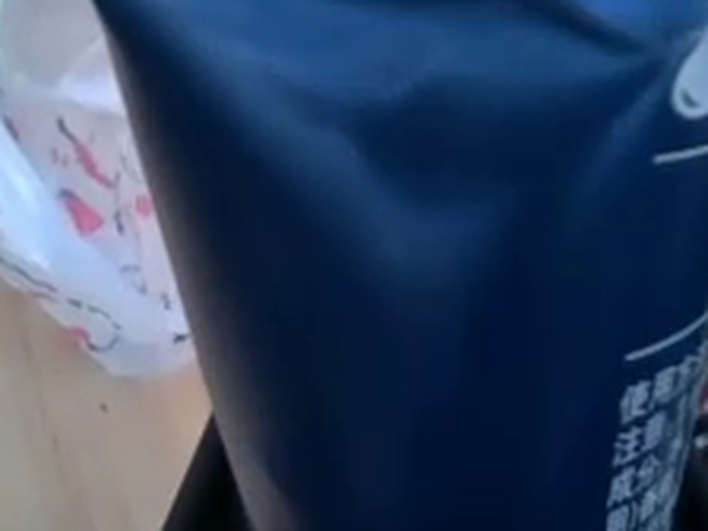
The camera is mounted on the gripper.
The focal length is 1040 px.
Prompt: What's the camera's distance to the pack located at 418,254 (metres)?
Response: 0.049 m

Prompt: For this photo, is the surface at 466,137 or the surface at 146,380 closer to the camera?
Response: the surface at 466,137

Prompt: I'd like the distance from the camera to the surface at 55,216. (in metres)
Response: 0.363 m

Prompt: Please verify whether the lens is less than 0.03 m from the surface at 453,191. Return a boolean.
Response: false

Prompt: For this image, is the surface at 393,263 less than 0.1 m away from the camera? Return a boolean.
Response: true

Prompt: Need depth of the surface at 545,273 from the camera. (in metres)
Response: 0.050 m

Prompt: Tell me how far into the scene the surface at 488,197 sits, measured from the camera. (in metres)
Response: 0.049 m

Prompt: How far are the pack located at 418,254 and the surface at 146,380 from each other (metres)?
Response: 0.516 m

